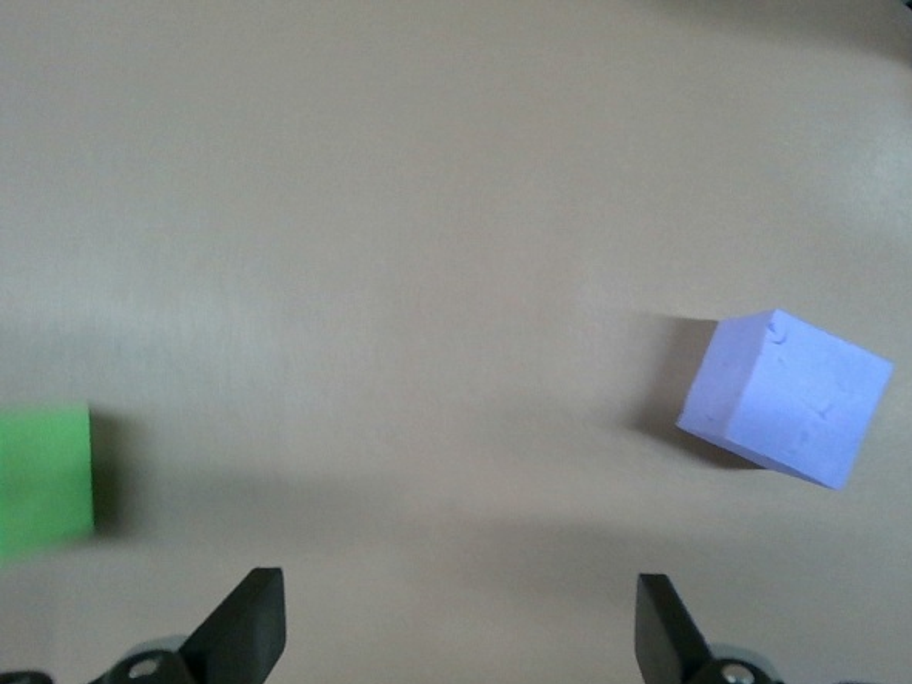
**Question:** To make space for a caption beside the purple block at pixel [783, 394], away from the cube at pixel [47, 454], should the image be padded on the left or right edge? Answer in JSON.
**Answer:** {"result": "right"}

**Question:** Sliding the cube at pixel [47, 454] straight sideways out of the frame, which way is the shorter trip, left or right? Answer in JSON.
**Answer:** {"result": "left"}

**Question:** If the purple block at pixel [783, 394] slid straight toward the gripper, which way would it move across this image, left or right? Answer in JSON.
**Answer:** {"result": "left"}

